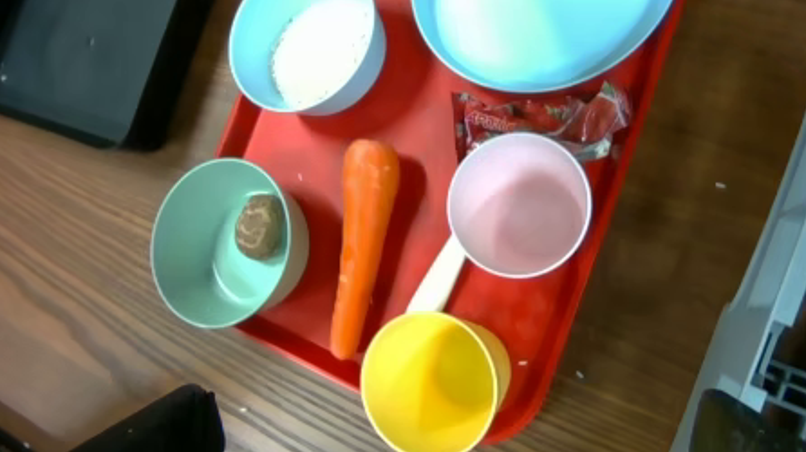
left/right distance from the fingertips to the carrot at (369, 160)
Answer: Should be 5.5 centimeters left.
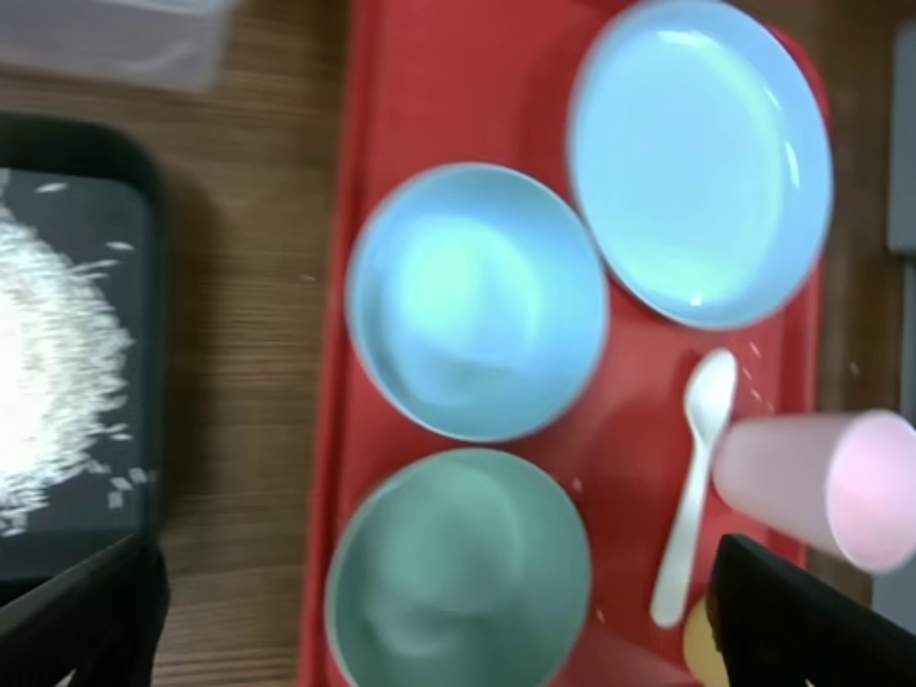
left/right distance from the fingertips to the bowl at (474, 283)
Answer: Should be 1.6 centimeters right.
